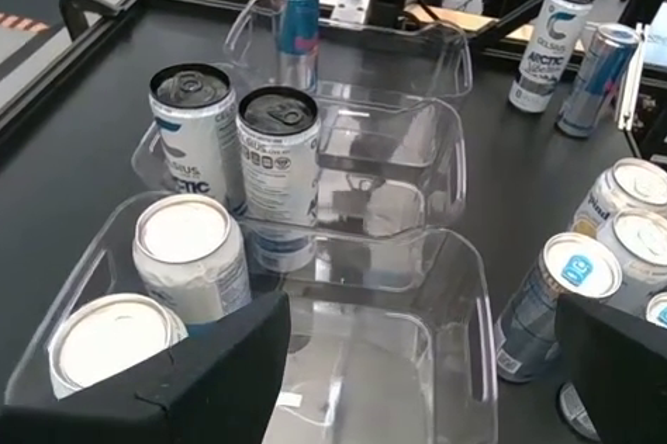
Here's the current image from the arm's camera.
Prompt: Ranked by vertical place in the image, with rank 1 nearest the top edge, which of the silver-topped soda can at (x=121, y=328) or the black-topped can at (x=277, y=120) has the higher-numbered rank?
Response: the silver-topped soda can

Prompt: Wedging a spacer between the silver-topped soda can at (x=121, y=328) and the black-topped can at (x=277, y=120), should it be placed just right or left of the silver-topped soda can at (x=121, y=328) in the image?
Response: right

